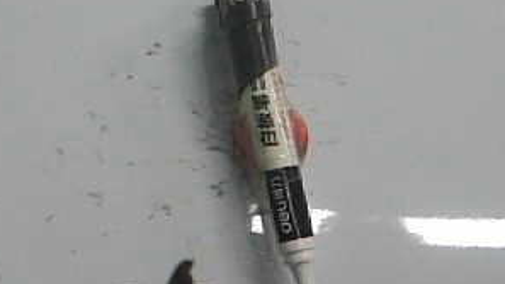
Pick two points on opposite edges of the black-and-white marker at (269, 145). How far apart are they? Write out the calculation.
Actual span ≈ 2.3 cm
Edge pixels: (243, 150), (298, 140)
Apparent span = √((298 - 243)² + (150 - 140)²) = 56 px
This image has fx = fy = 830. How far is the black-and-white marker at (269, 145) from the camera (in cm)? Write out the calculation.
Distance from the camera = focal length · actual span / apparent span = 830 · 2.3 / 56 = 34.1 cm
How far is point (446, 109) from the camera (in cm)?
34.7
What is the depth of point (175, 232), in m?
0.345
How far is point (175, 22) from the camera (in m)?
0.359
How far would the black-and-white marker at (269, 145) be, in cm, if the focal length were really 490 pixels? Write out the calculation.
Distance from the camera = focal length · actual span / apparent span = 490 · 2.3 / 56 = 20.1 cm
